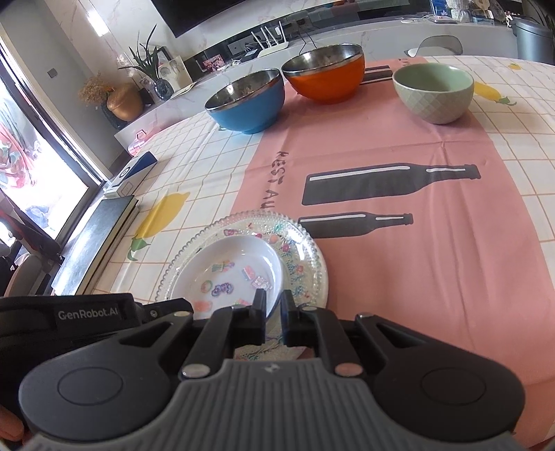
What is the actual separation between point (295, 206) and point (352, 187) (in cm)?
5.7

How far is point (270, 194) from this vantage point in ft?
0.878

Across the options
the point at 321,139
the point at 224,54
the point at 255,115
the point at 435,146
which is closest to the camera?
the point at 435,146

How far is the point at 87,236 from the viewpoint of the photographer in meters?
0.379

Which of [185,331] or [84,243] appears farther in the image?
[84,243]

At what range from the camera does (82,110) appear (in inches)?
67.06

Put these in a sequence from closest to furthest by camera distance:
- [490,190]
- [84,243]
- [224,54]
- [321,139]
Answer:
[490,190] < [321,139] < [84,243] < [224,54]

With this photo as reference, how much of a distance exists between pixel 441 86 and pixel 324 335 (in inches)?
12.79

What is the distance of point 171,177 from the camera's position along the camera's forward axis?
15.86 inches

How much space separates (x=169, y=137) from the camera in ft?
1.869

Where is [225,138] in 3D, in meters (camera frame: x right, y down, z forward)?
(-0.080, -0.160, 0.410)

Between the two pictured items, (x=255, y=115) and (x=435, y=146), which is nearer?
(x=435, y=146)

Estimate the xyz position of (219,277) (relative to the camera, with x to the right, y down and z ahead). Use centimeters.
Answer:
(-4.0, 3.3, 19.0)

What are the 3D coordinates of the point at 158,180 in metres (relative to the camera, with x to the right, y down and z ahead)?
(-0.206, -0.096, 0.429)

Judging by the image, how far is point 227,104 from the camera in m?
0.312

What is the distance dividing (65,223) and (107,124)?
101.5cm

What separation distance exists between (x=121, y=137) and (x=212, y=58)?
1098mm

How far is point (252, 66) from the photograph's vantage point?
1300 mm

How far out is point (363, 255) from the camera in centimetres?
18.2

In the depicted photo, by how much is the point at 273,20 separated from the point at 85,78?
71.79 inches

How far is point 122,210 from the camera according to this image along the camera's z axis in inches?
14.41

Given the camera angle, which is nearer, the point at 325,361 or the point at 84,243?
the point at 325,361

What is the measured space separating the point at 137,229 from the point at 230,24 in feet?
5.372
